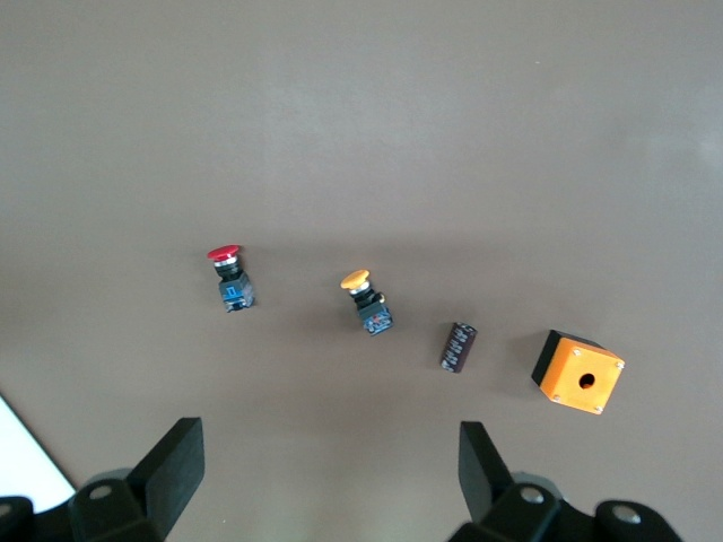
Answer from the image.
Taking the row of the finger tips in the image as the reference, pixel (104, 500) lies below it.
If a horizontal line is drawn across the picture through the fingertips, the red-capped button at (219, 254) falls above it.
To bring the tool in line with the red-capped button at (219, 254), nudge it left.
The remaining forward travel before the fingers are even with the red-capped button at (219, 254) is 0.372 metres.
